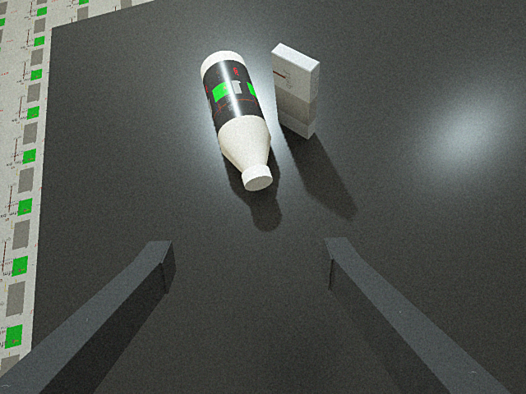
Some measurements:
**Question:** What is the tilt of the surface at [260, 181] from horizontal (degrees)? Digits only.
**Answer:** 90

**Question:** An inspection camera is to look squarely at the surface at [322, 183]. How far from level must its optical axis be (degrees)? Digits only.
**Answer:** 90

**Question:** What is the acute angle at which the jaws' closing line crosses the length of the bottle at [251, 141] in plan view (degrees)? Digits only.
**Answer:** 75

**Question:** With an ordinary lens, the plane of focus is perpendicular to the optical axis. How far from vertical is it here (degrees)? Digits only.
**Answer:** 66

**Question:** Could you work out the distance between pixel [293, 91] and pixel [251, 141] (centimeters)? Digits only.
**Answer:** 6.5

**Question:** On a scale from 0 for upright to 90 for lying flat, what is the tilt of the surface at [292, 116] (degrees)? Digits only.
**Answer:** 0

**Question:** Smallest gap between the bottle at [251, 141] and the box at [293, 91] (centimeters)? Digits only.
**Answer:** 1.7

